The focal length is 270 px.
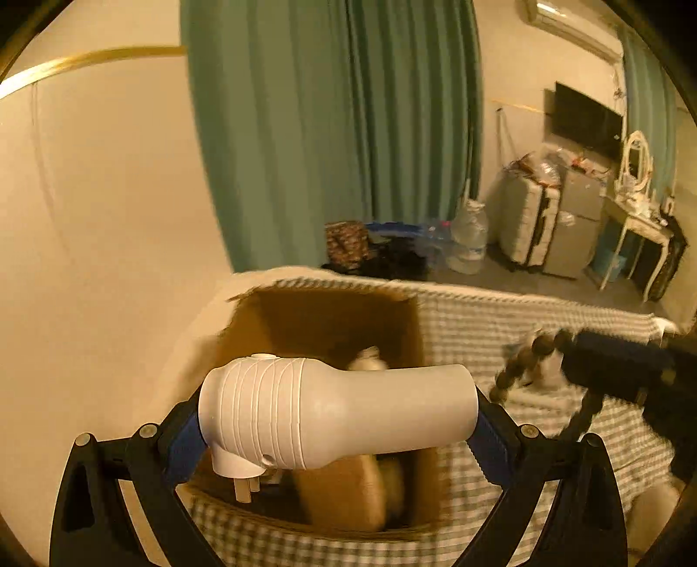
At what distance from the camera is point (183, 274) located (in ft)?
1.39

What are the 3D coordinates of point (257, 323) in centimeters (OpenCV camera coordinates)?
(-10.8, 3.5, 34.6)

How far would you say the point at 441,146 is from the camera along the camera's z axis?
1522mm

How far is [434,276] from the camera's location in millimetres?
1483

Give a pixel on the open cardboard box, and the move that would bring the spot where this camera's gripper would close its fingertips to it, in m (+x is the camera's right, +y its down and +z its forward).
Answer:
[332,322], offset (-0.008, -0.002, 0.218)

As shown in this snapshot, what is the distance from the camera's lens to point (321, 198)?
47.15 inches

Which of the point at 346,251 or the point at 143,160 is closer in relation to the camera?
the point at 143,160

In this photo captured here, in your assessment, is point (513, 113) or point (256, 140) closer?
point (256, 140)

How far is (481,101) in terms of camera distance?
1.20 m

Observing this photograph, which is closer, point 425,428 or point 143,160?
point 425,428

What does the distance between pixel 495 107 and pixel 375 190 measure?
110.5cm

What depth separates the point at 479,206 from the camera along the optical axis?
4.232 feet

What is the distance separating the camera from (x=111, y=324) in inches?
10.93

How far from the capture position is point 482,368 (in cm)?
36.8

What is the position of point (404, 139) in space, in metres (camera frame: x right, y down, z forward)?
(0.458, -1.095, 1.576)

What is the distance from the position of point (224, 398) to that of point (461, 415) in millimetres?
83

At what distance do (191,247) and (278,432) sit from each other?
0.46 metres

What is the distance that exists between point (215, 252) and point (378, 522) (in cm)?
52.8
